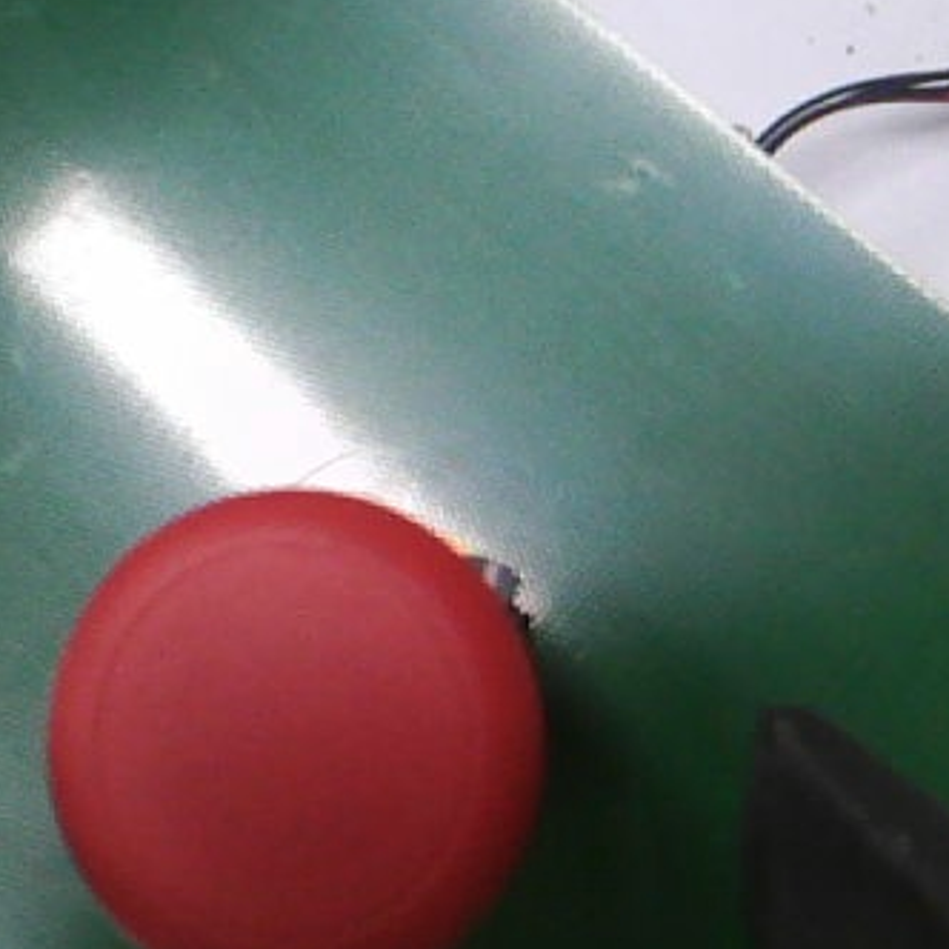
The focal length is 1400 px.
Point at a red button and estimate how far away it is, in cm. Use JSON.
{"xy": [295, 710], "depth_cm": 11.5}
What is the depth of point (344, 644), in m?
0.116
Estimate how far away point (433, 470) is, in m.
0.182
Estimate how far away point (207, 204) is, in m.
0.196
